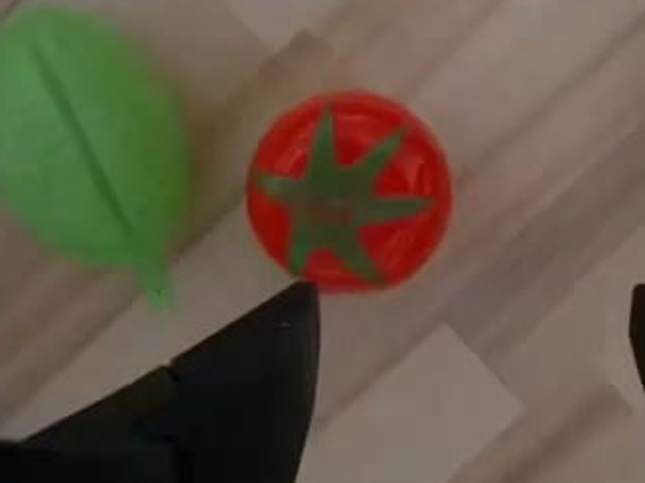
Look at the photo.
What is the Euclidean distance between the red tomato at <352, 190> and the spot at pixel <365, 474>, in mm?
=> Approx. 109 mm
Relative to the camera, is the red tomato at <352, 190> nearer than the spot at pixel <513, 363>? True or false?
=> True
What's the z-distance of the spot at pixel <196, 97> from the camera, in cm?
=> Approx. 20.0 cm
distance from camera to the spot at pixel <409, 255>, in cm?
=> Approx. 16.0 cm
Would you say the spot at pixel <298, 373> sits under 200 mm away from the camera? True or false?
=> True
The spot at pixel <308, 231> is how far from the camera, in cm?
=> Approx. 15.8 cm
